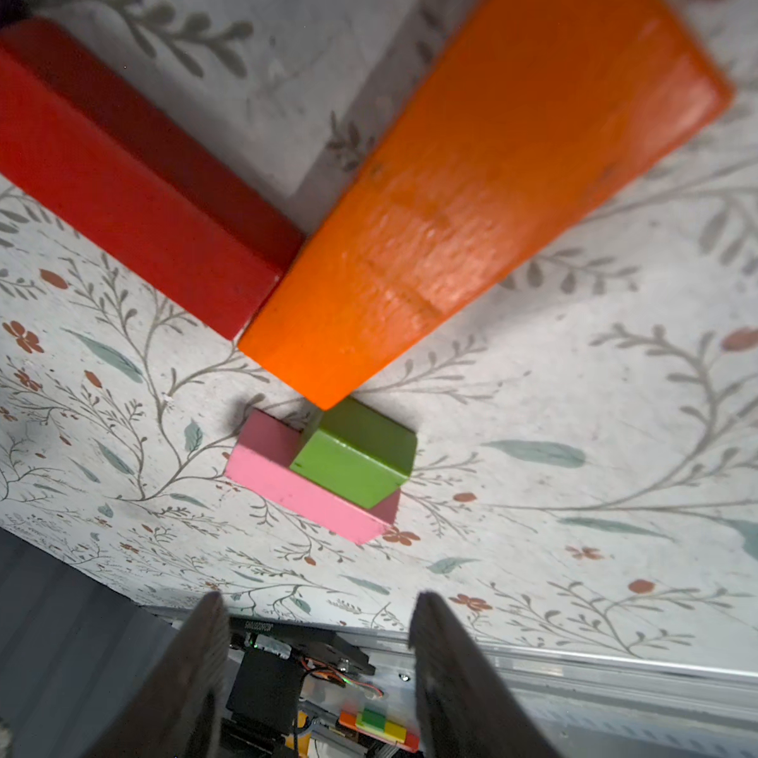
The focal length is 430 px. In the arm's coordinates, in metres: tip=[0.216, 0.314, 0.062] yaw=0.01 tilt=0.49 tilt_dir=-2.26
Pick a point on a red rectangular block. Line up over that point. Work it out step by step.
Red rectangular block: at (90, 148)
Where the gripper would land: (379, 447)
Gap right in the image ~ -0.060 m
Gap up in the image ~ 0.072 m
Image right, in the arm's axes = (cos(yaw), sin(yaw)) = (cos(0.01), sin(0.01)) = (1.000, 0.010)
Image up, in the arm's axes = (-sin(yaw), cos(yaw)) = (-0.010, 1.000)
Move = gap right * image right + gap up * image up = -0.060 * (1.000, 0.010) + 0.072 * (-0.010, 1.000) = (-0.061, 0.071) m
New position = tip + move = (0.216, 0.314) + (-0.061, 0.071) = (0.155, 0.385) m
Distance to move = sqrt((-0.061)**2 + 0.071**2) = 0.094 m
Lined up to begin with (within 0.02 m)? 0.094 >= 0.02, so no
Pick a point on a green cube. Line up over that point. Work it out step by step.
Green cube: at (355, 456)
Where the gripper would land: (379, 447)
Gap right in the image ~ -0.006 m
Gap up in the image ~ -0.003 m
Image right, in the arm's axes = (cos(yaw), sin(yaw)) = (cos(0.01), sin(0.01)) = (1.000, 0.010)
Image up, in the arm's axes = (-sin(yaw), cos(yaw)) = (-0.010, 1.000)
Move = gap right * image right + gap up * image up = -0.006 * (1.000, 0.010) + (-0.003) * (-0.010, 1.000) = (-0.006, -0.003) m
New position = tip + move = (0.216, 0.314) + (-0.006, -0.003) = (0.210, 0.311) m
Distance to move = sqrt((-0.006)**2 + (-0.003)**2) = 0.007 m
Lined up to begin with (within 0.02 m)? 0.007 < 0.02, so yes
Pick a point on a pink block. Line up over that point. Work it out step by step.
Pink block: at (266, 448)
Where the gripper would land: (379, 447)
Gap right in the image ~ -0.037 m
Gap up in the image ~ -0.019 m
Image right, in the arm's axes = (cos(yaw), sin(yaw)) = (cos(0.01), sin(0.01)) = (1.000, 0.010)
Image up, in the arm's axes = (-sin(yaw), cos(yaw)) = (-0.010, 1.000)
Move = gap right * image right + gap up * image up = -0.037 * (1.000, 0.010) + (-0.019) * (-0.010, 1.000) = (-0.037, -0.019) m
New position = tip + move = (0.216, 0.314) + (-0.037, -0.019) = (0.179, 0.295) m
Distance to move = sqrt((-0.037)**2 + (-0.019)**2) = 0.042 m
Lined up to begin with (within 0.02 m)? 0.042 >= 0.02, so no
